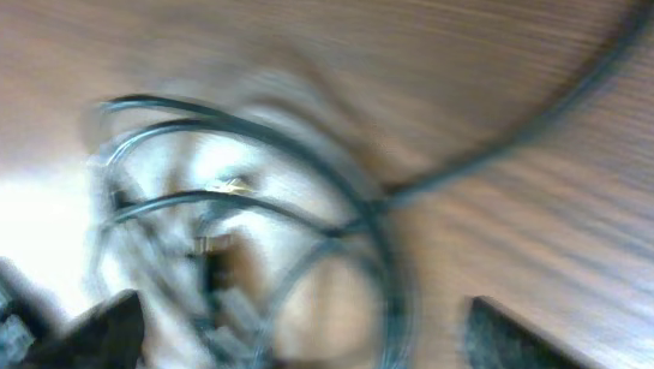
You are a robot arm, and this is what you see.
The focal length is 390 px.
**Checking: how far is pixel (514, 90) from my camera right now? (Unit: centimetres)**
12.5 centimetres

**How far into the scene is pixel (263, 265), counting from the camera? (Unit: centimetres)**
20.6 centimetres

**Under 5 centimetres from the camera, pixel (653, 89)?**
no

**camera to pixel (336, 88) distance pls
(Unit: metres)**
0.157 metres

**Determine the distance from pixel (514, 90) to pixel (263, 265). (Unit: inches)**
5.6 inches

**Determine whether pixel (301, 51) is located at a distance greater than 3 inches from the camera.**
yes

